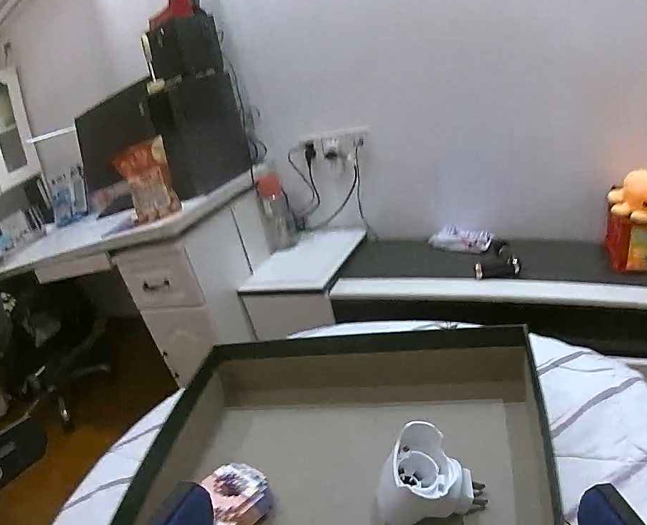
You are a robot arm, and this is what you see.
**Question:** Is the point at (x=305, y=449) at a shallower depth than the point at (x=599, y=196)?
**Answer:** yes

**Question:** How far back from the lens is the point at (x=204, y=55)? Write numbers in words.
**Answer:** one thousand two hundred sixty-two millimetres

**Question:** Report the depth difference of the point at (x=425, y=36) with respect to the point at (x=363, y=365). Write numbers in words.
**Answer:** seven hundred ninety-nine millimetres

**Question:** So how far away from us is the point at (x=344, y=174) in this picture? Write numbers in words.
**Answer:** one thousand four hundred fifty-three millimetres

**Question:** Distance from the point at (x=204, y=55) to the point at (x=305, y=449)? Write numbers in words.
**Answer:** one thousand three hundred four millimetres

**Question:** What depth would a depth sensor at the camera report for the point at (x=183, y=115)? Write numbers in words.
**Answer:** one thousand two hundred fourteen millimetres

